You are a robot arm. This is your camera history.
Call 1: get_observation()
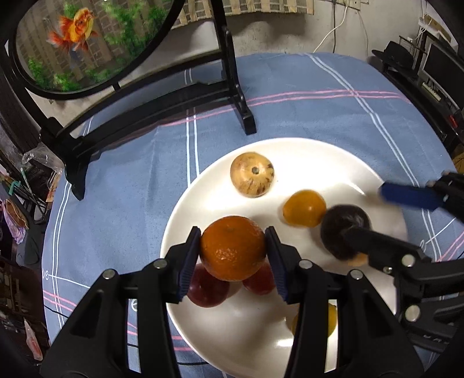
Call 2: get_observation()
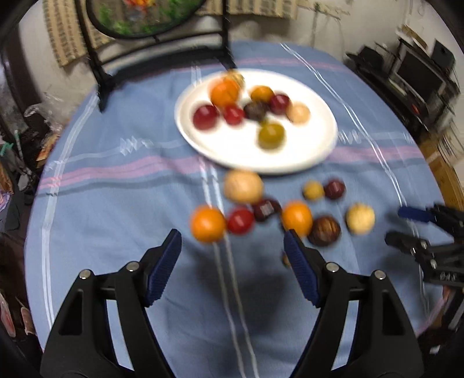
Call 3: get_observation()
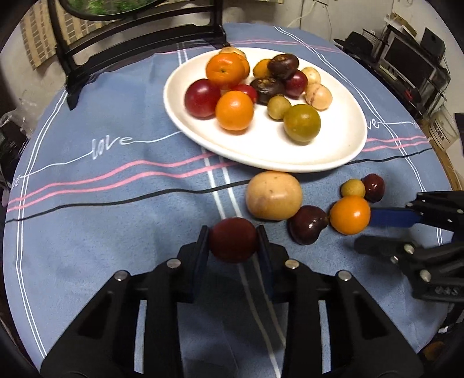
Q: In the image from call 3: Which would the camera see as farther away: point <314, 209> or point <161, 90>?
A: Point <161, 90>.
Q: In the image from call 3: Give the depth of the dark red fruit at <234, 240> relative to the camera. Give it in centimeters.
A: Roughly 10.2 cm.
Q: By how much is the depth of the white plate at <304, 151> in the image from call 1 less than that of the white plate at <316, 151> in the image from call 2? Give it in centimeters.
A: 3.6 cm.
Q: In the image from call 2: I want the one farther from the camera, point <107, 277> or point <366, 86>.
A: Point <366, 86>.
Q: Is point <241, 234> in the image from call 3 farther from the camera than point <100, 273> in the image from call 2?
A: No.
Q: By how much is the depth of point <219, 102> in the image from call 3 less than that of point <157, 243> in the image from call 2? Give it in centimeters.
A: 2.9 cm.
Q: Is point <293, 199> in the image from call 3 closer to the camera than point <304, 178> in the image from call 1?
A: Yes.
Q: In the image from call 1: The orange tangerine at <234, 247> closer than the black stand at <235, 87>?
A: Yes.
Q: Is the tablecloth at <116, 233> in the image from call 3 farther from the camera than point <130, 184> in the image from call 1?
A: No.
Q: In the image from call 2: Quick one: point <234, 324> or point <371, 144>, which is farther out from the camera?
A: Point <371, 144>.
